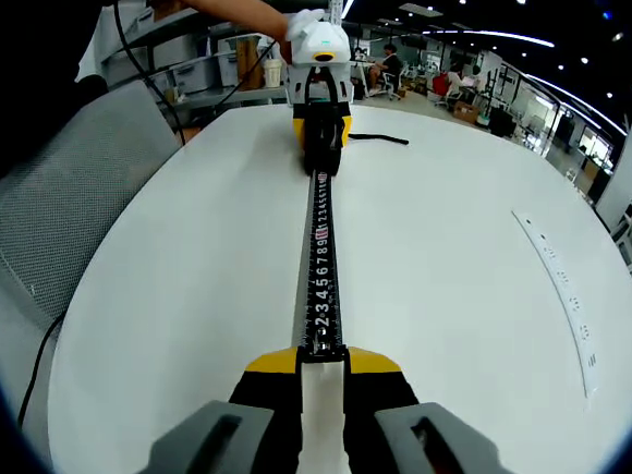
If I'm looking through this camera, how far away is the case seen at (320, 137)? approx. 26.2 centimetres
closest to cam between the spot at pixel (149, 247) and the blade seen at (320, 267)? the blade seen at (320, 267)
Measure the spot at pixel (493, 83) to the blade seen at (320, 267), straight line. approx. 566.3 centimetres
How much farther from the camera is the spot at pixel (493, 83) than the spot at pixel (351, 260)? approx. 273.6 centimetres
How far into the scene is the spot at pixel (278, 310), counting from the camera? approx. 16.0 centimetres
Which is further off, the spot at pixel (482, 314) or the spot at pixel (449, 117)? the spot at pixel (449, 117)
